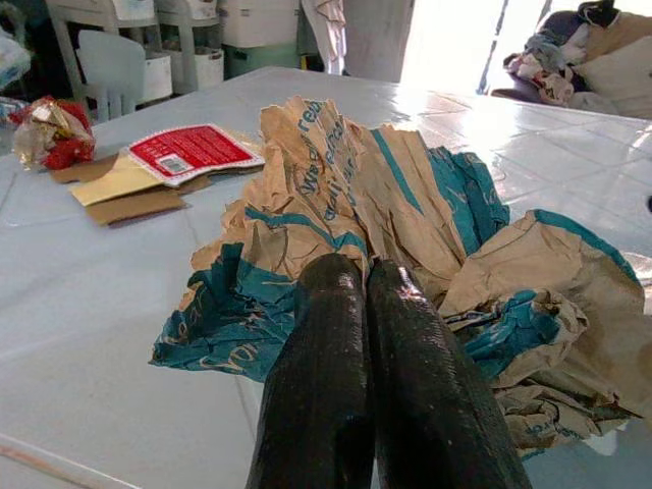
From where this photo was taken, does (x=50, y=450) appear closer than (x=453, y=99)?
Yes

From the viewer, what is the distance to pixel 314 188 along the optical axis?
0.412 feet

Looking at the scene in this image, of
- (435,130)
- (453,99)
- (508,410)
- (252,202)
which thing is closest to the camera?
(508,410)

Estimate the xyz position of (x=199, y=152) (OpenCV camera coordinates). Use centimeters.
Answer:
(-10.5, -7.5, 33.9)

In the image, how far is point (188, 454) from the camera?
14.1 cm

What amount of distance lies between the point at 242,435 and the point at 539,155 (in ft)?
1.496

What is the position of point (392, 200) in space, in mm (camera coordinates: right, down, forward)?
(22, -15, 144)

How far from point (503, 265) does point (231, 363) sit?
0.085 m

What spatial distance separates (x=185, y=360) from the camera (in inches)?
4.89

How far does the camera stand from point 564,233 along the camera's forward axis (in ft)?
0.411

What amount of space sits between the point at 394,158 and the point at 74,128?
0.264m

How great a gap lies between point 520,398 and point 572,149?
1.652ft

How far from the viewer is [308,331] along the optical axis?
68 mm

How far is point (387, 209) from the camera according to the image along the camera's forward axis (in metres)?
0.141

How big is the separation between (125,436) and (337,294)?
115mm

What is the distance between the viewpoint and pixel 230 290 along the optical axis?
0.114 metres

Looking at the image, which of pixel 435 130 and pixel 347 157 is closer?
pixel 347 157

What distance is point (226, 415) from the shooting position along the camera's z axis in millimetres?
154

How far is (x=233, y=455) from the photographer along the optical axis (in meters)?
0.141

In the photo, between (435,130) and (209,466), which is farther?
(435,130)

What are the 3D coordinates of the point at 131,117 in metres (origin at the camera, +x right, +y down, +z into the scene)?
(-0.212, -0.137, 0.449)

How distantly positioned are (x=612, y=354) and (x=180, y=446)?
139 millimetres

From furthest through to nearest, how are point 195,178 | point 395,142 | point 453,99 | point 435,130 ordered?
point 453,99 > point 435,130 > point 195,178 > point 395,142
